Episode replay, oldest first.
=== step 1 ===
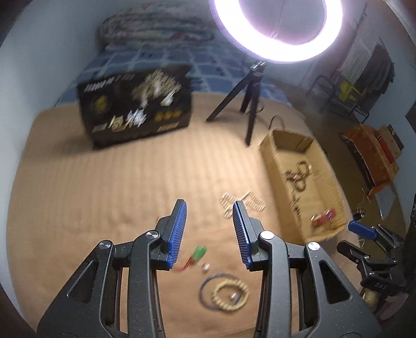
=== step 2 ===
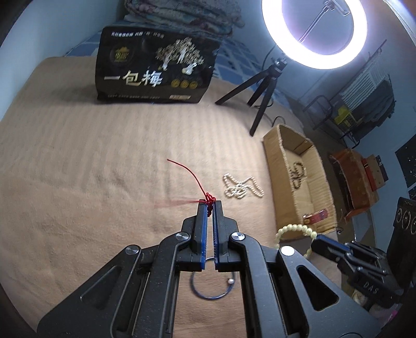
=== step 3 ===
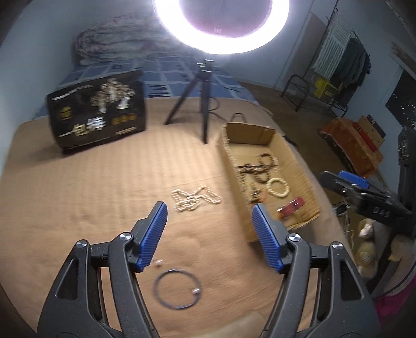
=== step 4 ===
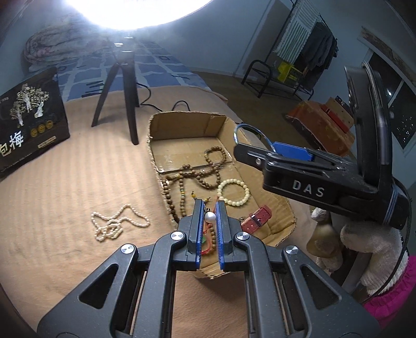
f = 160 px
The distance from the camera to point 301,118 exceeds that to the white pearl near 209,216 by 122 centimeters.
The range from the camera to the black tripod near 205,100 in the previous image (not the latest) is 35 centimeters.
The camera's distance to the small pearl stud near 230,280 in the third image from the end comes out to 19 centimeters.
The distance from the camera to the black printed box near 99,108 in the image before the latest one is 27 centimeters.
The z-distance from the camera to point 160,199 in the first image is 27 centimeters.
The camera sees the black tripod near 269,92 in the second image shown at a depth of 33 centimeters.
